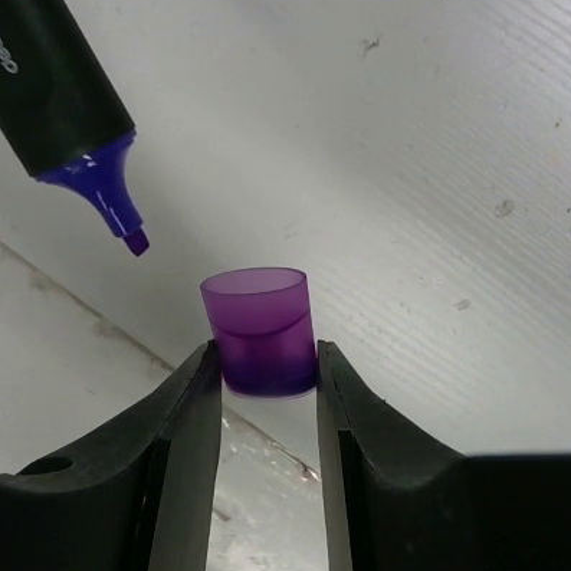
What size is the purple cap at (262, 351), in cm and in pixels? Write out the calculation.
Physical size ≈ 3.2 cm
Opposite edges: (252, 269), (268, 398)
Size in the image = √((268 − 252)² + (398 − 269)²) = 130 px
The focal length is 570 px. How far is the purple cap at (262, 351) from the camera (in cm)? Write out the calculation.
Distance = focal length × physical size / size in the image = 570 × 3.2 / 130 = 14.0 cm
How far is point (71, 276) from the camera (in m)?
0.294
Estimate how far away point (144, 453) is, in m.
0.078
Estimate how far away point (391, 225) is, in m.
0.255
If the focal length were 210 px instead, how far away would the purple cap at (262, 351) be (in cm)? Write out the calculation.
Distance = focal length × physical size / size in the image = 210 × 3.2 / 130 = 5.2 cm
